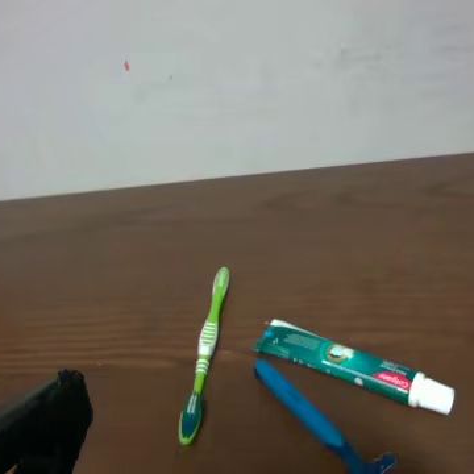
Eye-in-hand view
Seen from the reverse side of a transparent slide of this photo, which side of the toothbrush at <191, 414> is the teal toothpaste tube at <287, 342> on: right or left?
A: right
B: left
B
Told to pick the object farther left in the photo, which should the robot choose: the teal toothpaste tube at <287, 342> or the toothbrush at <191, 414>?
A: the teal toothpaste tube
B: the toothbrush
B
